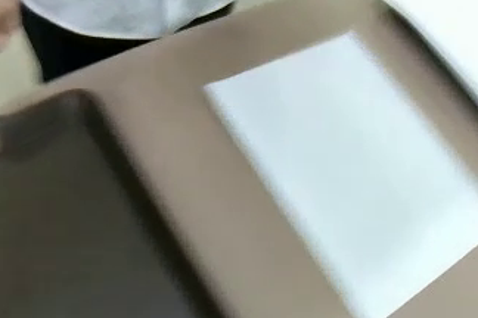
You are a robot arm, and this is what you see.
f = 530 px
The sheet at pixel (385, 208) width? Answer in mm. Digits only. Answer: 295
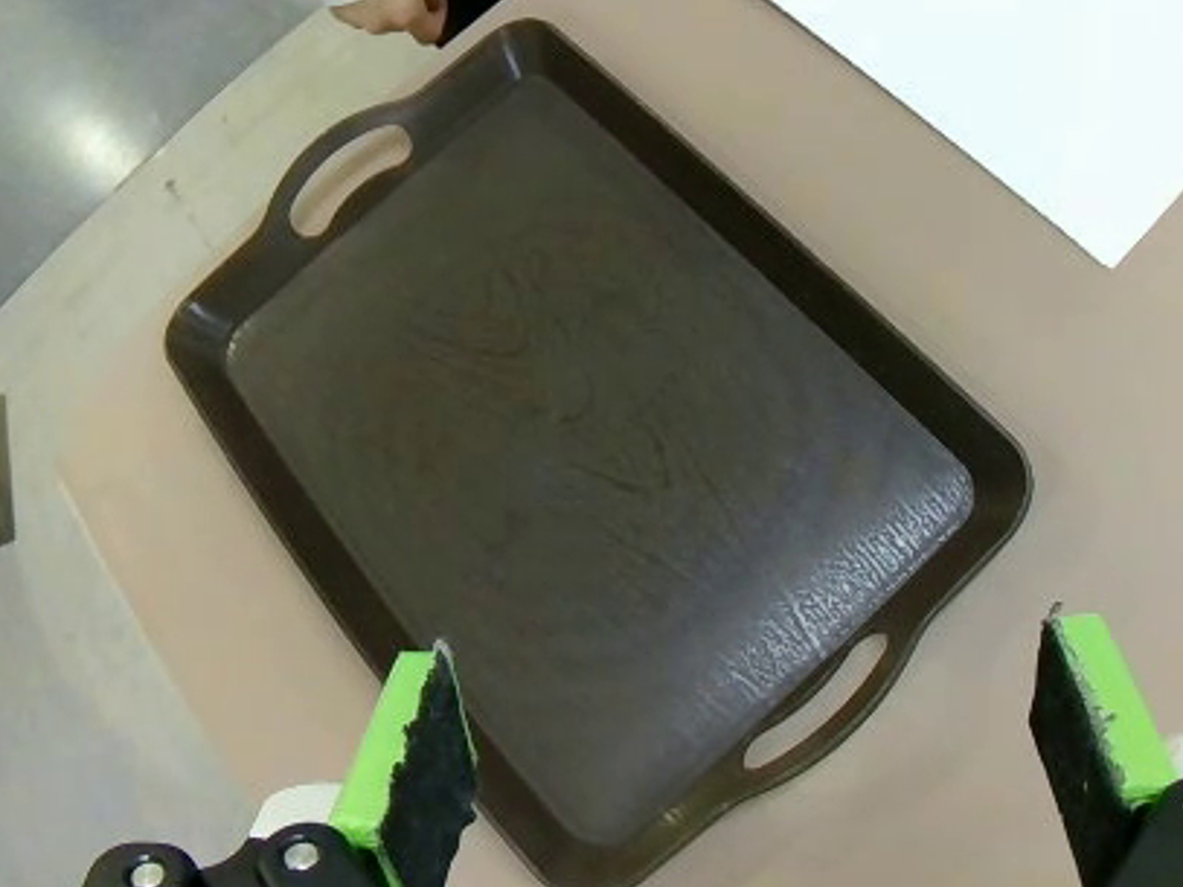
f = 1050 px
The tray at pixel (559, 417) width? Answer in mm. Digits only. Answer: 292
